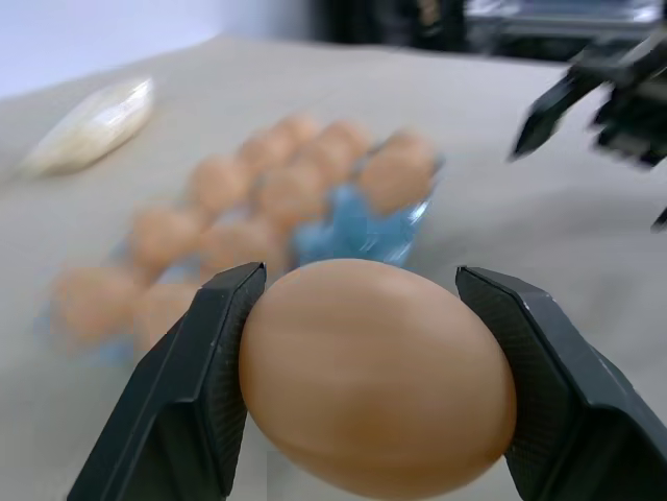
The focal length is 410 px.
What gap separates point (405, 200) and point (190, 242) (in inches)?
4.71

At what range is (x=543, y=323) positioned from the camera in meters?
0.07

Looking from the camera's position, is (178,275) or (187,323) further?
(178,275)

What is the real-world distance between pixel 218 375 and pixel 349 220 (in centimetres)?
15.4

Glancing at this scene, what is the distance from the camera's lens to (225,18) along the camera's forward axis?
2.732ft

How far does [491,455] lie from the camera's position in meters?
0.07

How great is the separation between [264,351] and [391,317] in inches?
0.91

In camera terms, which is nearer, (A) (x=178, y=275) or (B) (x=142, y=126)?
(A) (x=178, y=275)

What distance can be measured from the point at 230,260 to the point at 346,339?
0.14m

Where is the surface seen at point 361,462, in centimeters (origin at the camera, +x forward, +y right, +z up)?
(6.4, 0.4, -3.3)

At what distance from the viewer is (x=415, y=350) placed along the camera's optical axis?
6.7 cm

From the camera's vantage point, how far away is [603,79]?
8.41 inches

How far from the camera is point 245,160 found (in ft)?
0.83

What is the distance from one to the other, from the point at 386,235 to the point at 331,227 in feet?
0.09

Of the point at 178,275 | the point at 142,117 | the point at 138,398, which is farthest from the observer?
the point at 142,117

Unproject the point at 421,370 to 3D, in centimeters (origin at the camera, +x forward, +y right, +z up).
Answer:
(6.5, 1.4, -1.9)

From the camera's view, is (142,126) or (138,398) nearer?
(138,398)

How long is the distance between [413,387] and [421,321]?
0.036 ft

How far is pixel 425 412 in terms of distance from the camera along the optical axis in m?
0.06

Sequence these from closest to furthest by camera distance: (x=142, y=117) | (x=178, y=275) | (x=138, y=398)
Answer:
(x=138, y=398) < (x=178, y=275) < (x=142, y=117)

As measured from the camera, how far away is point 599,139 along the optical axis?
0.775 ft

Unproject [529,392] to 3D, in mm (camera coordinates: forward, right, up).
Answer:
(67, 32, -23)

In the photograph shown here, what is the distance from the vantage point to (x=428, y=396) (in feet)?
0.21
